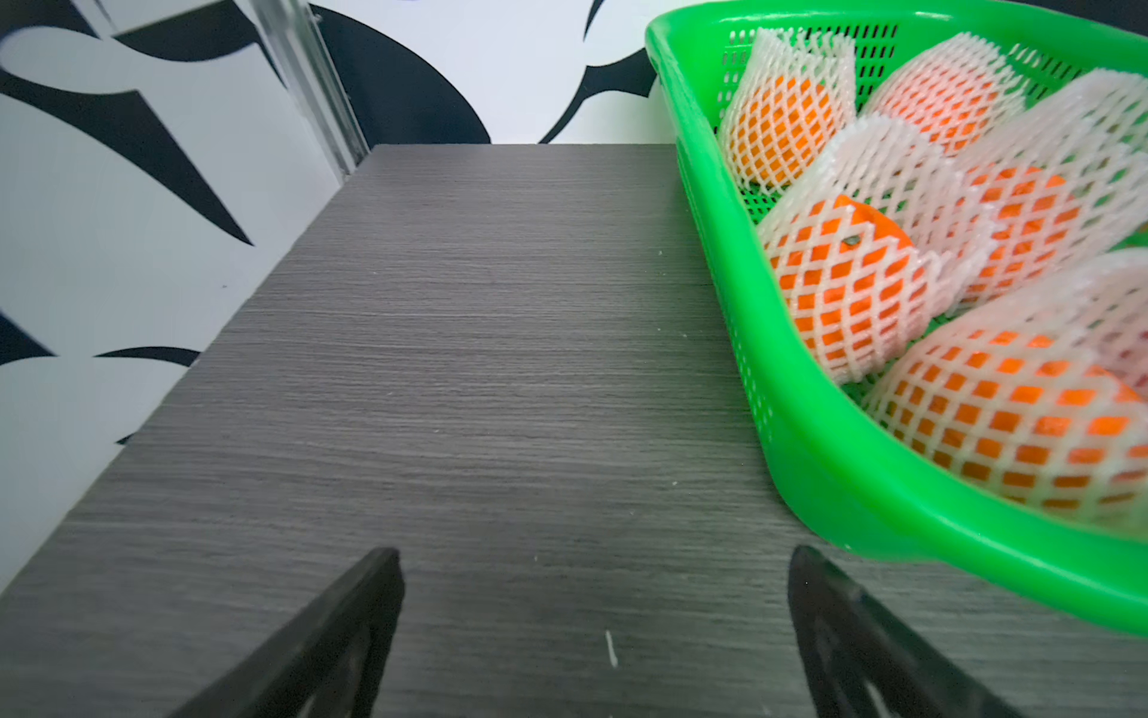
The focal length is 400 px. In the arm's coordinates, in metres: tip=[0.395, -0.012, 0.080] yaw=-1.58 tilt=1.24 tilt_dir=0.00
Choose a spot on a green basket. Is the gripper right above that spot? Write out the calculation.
Green basket: at (882, 504)
Spot straight below the gripper: (589, 633)
Offset right in the picture ≈ 0.066 m
Offset up in the picture ≈ 0.008 m
Picture right, in the arm's axes = (cos(yaw), sin(yaw)) = (cos(-1.58), sin(-1.58)) = (-0.009, -1.000)
Picture up, in the arm's axes = (-sin(yaw), cos(yaw)) = (1.000, -0.009)
Move = offset right × picture right + offset up × picture up = 0.066 × (-0.009, -1.000) + 0.008 × (1.000, -0.009) = (0.007, -0.066) m
Target = tip + move = (0.395, -0.012) + (0.007, -0.066) = (0.402, -0.078) m
Distance to move = √(0.007² + (-0.066)²) = 0.066 m
Lined up (within 0.02 m)? 0.066 ≥ 0.02, so no
